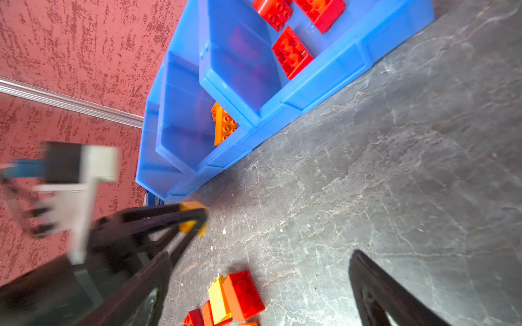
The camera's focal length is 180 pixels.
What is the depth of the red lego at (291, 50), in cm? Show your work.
True size ≈ 3.2 cm
Opposite edges: (279, 60), (301, 43)
Size in the image = √((301 - 279)² + (60 - 43)²) = 28 px
Distance = focal length · true size / size in the image = 180 · 3.2 / 28 = 20.6 cm
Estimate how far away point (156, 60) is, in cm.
58.0
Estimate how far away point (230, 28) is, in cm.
22.0
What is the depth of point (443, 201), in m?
0.121
